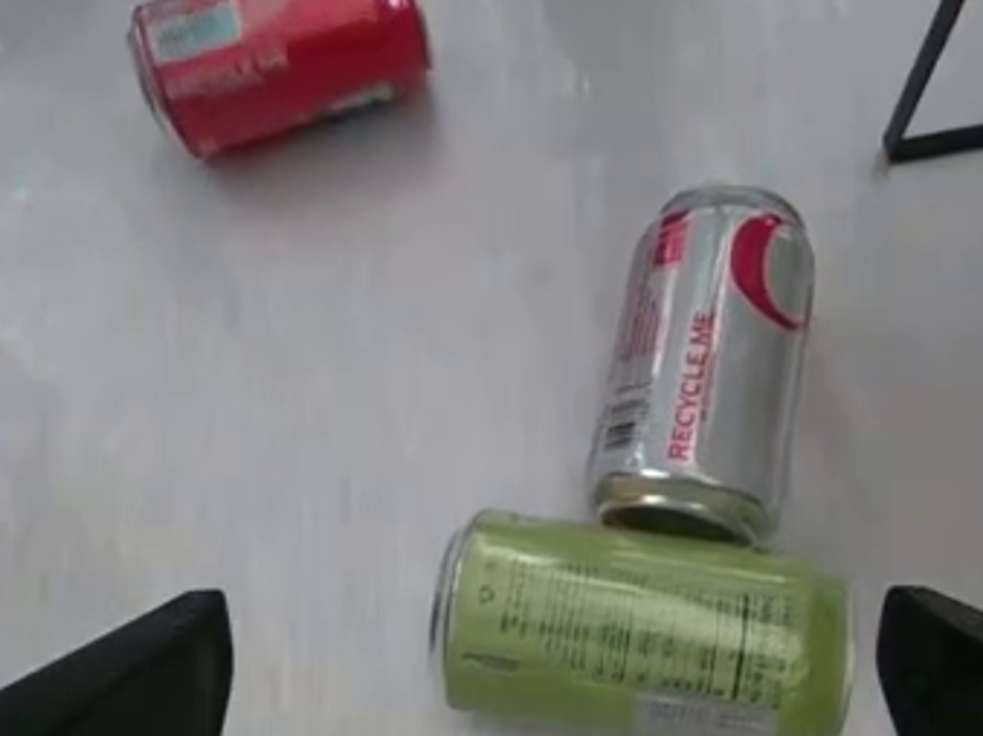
Query: Which direction, left or right, is a sideways-moving arm going if it passes over the green can seen at (642, 636) before the red can seen at (279, 53)?
Result: left
Query: If a zoomed-in crop is centered on the silver-and-red can seen at (708, 366) and I want it on the red can seen at (279, 53) instead, which way do I slide the crop, left or right?
Result: left
Query: If this photo were printed and then turned round through a full circle, which side would the green can seen at (642, 636) be on, left or right?
Result: right
Query: In a right-to-left scan of the image, is the silver-and-red can seen at (708, 366) met after or before the midpoint?
Result: before
